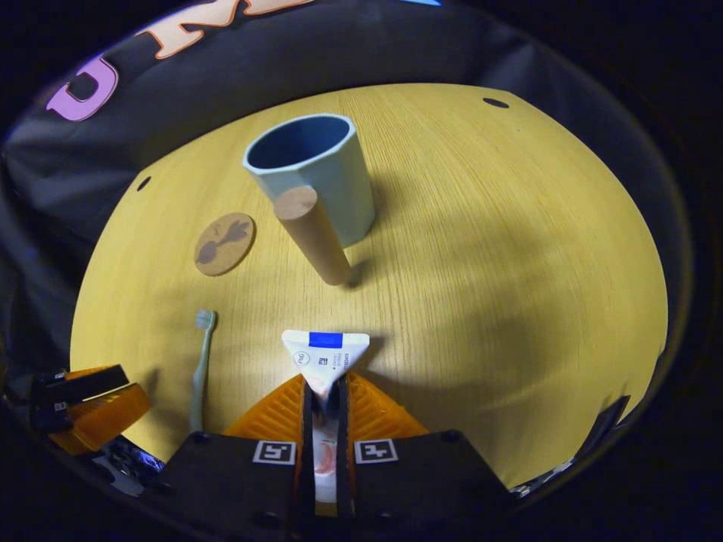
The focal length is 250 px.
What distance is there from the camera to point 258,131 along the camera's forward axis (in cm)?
32.8

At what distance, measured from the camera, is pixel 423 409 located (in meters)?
0.133

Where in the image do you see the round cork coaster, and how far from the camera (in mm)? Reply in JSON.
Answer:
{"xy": [224, 243], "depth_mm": 220}

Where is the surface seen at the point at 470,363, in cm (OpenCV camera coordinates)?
(7.7, 6.9, 14.2)

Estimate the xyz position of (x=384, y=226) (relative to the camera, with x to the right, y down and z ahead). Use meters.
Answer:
(0.020, -0.043, 0.200)

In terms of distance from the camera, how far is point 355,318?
170 mm

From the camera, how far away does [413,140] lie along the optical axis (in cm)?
24.7

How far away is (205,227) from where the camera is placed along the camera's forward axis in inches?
9.53

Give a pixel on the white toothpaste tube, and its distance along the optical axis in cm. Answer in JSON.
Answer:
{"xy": [324, 354], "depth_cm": 12.9}

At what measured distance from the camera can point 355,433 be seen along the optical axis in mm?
79

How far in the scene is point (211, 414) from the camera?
14.6 centimetres

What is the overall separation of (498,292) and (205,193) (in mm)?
368

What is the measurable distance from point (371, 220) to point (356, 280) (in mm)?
57

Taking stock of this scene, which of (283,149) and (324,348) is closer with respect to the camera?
(324,348)

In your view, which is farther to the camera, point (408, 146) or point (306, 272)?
point (408, 146)

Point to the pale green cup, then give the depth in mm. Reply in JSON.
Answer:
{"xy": [312, 176], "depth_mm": 123}

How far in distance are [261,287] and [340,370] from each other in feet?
0.373

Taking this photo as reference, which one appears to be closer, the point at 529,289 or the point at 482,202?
the point at 529,289

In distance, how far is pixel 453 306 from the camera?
162 mm

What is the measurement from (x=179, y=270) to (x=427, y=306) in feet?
0.866
